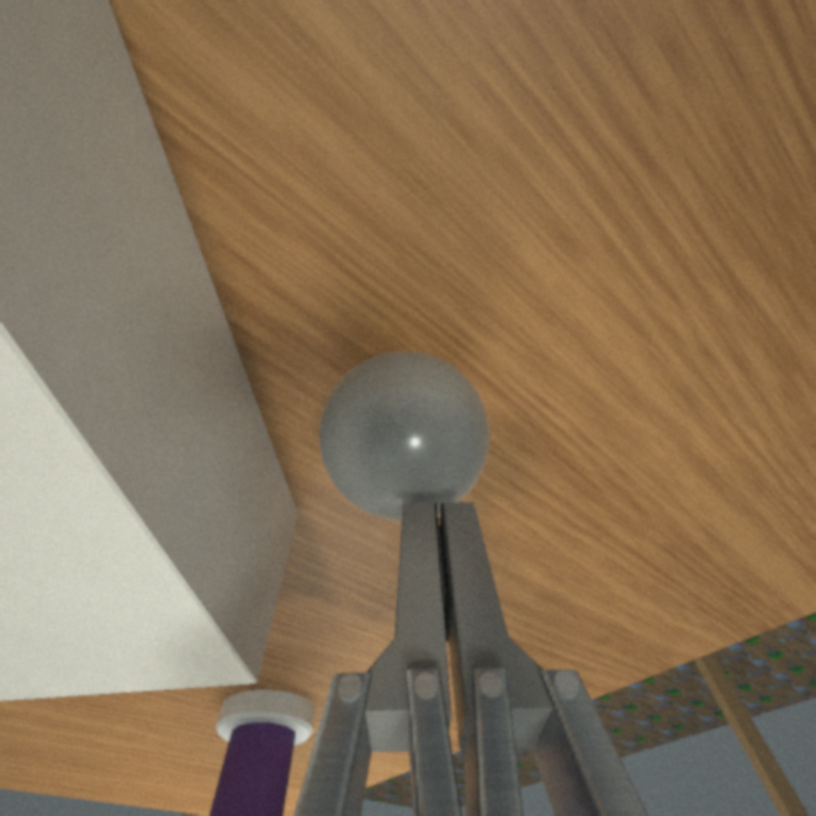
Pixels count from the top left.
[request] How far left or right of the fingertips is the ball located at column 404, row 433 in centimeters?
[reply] 1.0 centimeters left.
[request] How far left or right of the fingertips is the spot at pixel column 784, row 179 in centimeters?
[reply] 12.4 centimeters right.
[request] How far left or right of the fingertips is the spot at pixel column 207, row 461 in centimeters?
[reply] 8.0 centimeters left.
